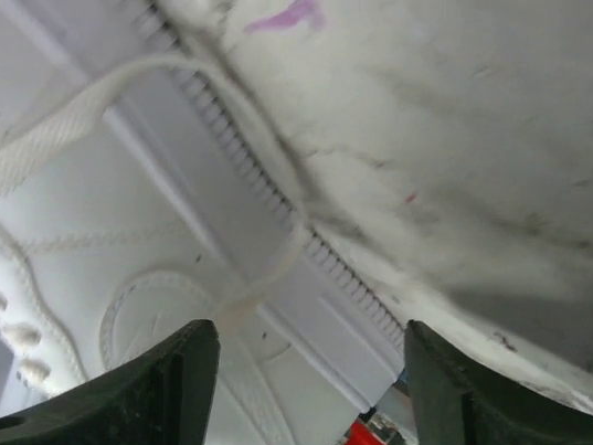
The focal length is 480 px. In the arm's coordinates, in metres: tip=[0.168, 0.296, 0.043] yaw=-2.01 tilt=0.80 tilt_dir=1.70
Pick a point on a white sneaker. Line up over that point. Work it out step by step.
White sneaker: at (110, 220)
Going straight down, the gripper lands at: (378, 250)
Error right in the picture ≈ -0.058 m
Error up in the picture ≈ 0.026 m
Picture right, in the arm's axes = (cos(yaw), sin(yaw)) = (cos(-2.01), sin(-2.01)) = (-0.425, -0.905)
Picture up, in the arm's axes = (-sin(yaw), cos(yaw)) = (0.905, -0.425)
Move = error right * picture right + error up * picture up = -0.058 * (-0.425, -0.905) + 0.026 * (0.905, -0.425) = (0.048, 0.041) m
Target = tip + move = (0.168, 0.296) + (0.048, 0.041) = (0.216, 0.337) m
Distance to move = sqrt(0.048^2 + 0.041^2) = 0.063 m
Lined up before the move (within 0.02 m)? 0.063 >= 0.02, so no
